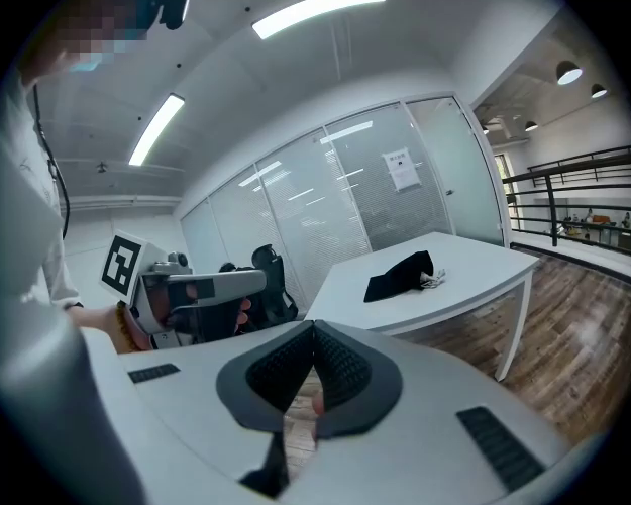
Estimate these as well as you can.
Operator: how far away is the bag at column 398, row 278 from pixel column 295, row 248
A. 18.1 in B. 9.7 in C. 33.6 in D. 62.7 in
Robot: D
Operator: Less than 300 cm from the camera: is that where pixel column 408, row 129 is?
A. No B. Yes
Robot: B
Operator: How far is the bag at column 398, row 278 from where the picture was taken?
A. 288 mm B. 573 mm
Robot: B
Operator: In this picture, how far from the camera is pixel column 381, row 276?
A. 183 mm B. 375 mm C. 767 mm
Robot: C
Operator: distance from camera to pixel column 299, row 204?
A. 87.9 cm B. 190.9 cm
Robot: B
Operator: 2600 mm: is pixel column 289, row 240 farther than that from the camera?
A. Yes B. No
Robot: B
